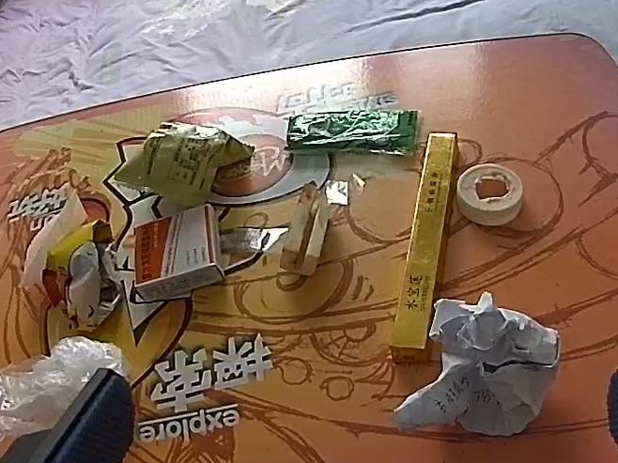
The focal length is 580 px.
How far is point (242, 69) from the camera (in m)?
0.910
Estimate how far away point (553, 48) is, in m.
0.450
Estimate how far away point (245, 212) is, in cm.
35.6
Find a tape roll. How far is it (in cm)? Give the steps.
Position in the image: (492, 195)
Edges: (457, 193), (522, 196)
Apparent size = √((522 − 457)² + (196 − 193)²) = 65 px
Actual size ≈ 3.8 cm
Depth = focal length × actual size ÷ apparent size = 580 × 3.8 ÷ 65 = 33.9 cm
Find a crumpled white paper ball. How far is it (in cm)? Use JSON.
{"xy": [486, 369], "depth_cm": 23.1}
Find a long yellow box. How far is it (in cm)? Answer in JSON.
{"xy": [429, 233], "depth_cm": 31.5}
